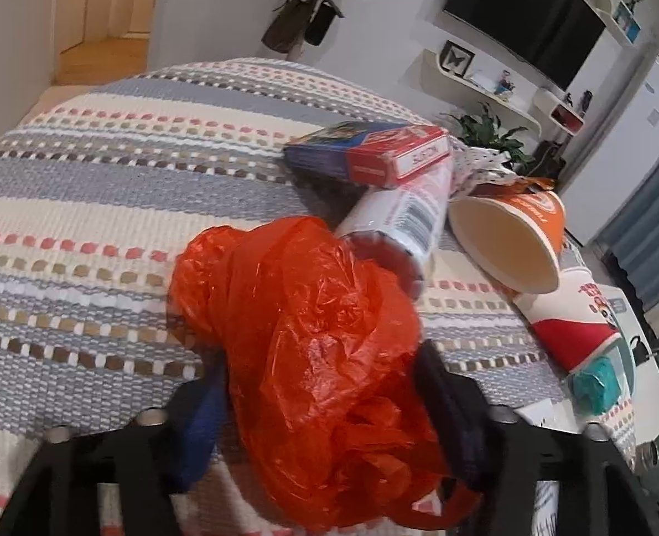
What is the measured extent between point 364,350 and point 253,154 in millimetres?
174

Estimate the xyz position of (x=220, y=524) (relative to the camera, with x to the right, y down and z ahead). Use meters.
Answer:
(-0.039, 0.091, 0.091)

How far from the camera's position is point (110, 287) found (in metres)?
0.13

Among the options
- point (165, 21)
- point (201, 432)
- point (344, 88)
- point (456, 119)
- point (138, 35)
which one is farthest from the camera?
point (138, 35)

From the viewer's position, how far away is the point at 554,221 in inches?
8.77

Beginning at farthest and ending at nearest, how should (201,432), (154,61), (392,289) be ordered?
1. (154,61)
2. (392,289)
3. (201,432)

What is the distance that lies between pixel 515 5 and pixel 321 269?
201.9cm

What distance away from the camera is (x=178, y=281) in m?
0.12

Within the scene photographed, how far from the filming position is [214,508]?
0.309ft

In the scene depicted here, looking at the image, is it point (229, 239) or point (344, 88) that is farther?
point (344, 88)

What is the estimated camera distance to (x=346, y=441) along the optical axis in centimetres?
8.8

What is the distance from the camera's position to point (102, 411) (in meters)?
0.10

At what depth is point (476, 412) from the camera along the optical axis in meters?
0.07

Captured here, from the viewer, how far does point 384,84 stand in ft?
5.37

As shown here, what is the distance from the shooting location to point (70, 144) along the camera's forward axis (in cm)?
16.9

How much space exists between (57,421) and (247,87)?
0.30m

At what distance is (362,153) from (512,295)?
0.16 m

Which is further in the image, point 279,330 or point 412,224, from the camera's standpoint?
point 412,224

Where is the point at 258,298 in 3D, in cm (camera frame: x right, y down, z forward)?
(-2.2, 0.9, 10.3)

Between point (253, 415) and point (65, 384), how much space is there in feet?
0.27

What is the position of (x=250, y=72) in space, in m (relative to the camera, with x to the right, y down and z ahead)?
(-0.083, -0.204, 0.308)

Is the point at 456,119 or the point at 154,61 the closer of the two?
the point at 154,61

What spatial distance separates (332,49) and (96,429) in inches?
69.93
